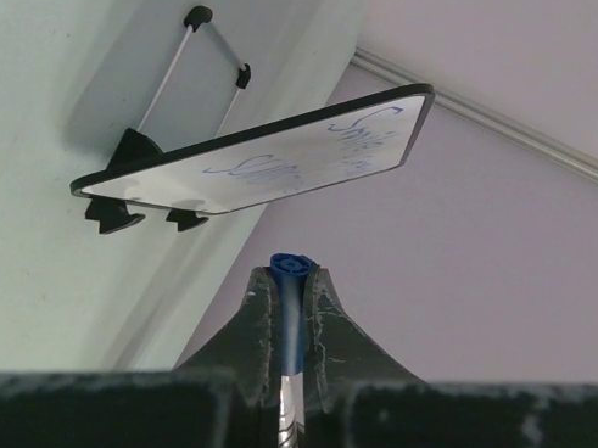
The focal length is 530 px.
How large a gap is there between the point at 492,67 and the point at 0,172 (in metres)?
0.799

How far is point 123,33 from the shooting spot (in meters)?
0.303

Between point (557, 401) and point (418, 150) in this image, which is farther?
point (418, 150)

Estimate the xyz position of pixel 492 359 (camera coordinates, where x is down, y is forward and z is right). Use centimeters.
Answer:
(23.1, 89.6, 33.1)

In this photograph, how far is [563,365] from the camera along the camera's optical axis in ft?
2.912

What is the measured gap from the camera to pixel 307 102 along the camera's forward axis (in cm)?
84.8

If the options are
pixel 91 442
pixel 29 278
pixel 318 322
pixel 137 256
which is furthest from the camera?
pixel 137 256

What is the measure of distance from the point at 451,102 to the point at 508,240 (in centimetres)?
28.1

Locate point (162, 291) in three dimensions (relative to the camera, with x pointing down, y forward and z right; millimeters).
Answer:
(80, 626, -162)

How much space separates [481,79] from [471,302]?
0.390 metres

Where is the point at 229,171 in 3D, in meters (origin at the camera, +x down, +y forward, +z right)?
(-0.036, 0.351, -0.046)

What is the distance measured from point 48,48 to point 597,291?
0.948 metres

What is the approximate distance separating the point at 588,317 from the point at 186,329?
0.685 meters

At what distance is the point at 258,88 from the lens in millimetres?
579

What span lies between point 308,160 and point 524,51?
580 millimetres

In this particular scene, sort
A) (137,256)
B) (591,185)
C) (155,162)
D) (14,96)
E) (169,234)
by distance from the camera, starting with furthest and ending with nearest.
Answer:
(591,185), (169,234), (137,256), (155,162), (14,96)

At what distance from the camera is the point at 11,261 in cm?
31.1

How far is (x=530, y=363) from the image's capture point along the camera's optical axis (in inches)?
35.09

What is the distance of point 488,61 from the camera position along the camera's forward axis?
0.855 metres

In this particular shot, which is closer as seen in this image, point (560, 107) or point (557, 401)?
point (557, 401)

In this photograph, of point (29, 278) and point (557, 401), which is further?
point (29, 278)

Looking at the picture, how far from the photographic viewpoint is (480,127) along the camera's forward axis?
1.003m

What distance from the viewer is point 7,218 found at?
0.288 metres
